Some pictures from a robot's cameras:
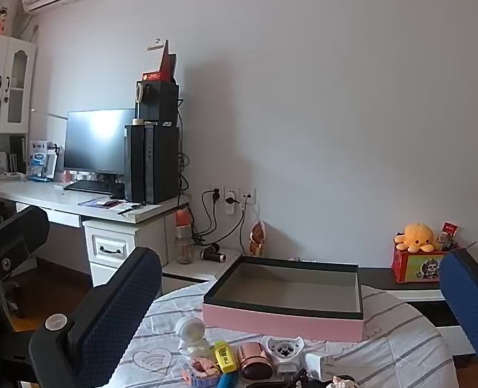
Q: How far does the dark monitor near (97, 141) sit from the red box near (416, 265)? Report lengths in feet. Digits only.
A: 5.9
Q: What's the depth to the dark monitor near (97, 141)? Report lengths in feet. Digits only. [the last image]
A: 5.9
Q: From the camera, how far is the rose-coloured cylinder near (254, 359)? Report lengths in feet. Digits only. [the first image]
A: 1.4
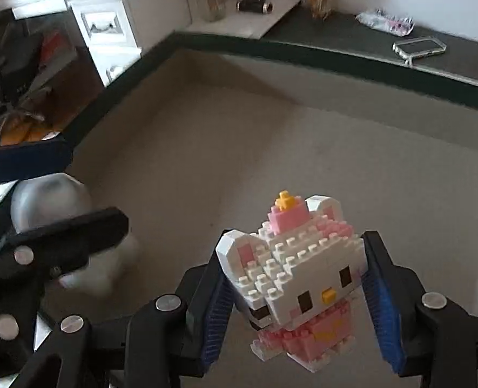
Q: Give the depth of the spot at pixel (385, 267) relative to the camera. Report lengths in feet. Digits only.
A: 0.3
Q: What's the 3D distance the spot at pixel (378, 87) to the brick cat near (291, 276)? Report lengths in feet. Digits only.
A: 0.6
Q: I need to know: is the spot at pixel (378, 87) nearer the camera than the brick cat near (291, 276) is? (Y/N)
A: N
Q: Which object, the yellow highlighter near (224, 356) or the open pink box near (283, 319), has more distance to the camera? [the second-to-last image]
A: open pink box
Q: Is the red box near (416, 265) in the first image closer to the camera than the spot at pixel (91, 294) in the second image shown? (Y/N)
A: N
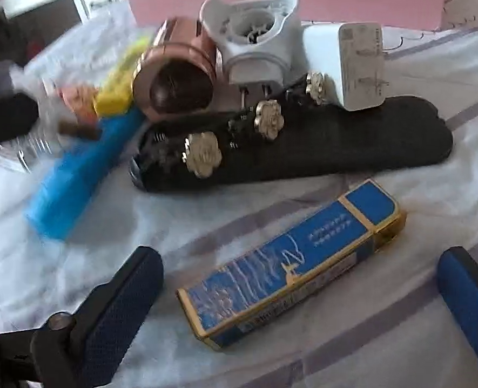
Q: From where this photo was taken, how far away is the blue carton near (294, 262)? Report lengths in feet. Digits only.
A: 0.3
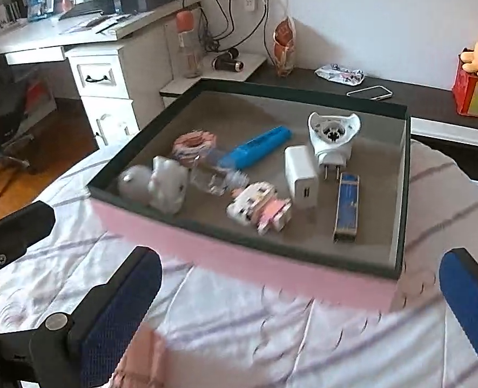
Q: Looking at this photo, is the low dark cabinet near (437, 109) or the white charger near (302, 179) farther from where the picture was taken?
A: low dark cabinet
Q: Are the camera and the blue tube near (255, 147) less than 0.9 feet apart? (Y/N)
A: N
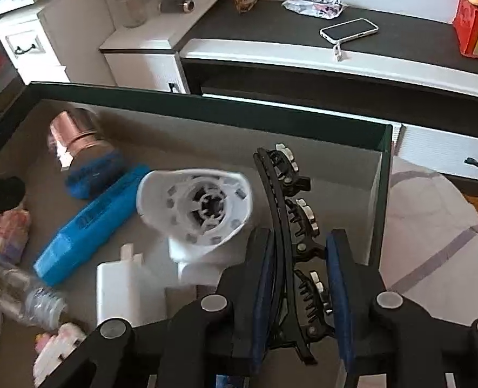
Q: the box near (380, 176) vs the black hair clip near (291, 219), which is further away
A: box
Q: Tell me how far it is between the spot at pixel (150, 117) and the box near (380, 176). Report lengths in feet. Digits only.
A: 0.5
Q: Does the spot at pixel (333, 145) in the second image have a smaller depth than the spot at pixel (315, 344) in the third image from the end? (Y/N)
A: N
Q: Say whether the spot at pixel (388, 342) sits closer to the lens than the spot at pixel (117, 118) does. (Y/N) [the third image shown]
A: Y
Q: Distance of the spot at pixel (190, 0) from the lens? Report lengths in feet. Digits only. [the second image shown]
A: 3.2
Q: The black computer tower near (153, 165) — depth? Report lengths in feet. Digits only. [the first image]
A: 5.0
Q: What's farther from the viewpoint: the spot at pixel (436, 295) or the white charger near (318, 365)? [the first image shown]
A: spot at pixel (436, 295)
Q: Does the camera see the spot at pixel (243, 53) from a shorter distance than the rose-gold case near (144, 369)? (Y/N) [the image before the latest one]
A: N
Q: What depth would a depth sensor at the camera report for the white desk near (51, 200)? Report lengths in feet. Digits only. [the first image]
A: 5.0
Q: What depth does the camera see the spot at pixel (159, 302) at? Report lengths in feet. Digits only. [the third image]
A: 0.4
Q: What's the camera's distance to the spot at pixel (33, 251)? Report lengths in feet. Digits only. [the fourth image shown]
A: 1.0
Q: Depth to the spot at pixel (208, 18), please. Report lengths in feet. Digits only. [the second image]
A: 3.3
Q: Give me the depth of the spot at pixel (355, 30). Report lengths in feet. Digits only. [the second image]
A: 3.0
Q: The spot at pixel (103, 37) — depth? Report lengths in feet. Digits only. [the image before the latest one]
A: 3.1
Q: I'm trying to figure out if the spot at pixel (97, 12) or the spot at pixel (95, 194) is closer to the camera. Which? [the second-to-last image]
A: spot at pixel (95, 194)
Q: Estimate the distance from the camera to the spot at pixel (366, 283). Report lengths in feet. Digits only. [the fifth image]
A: 0.3
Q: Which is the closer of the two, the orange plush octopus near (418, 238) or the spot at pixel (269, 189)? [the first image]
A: orange plush octopus near (418, 238)
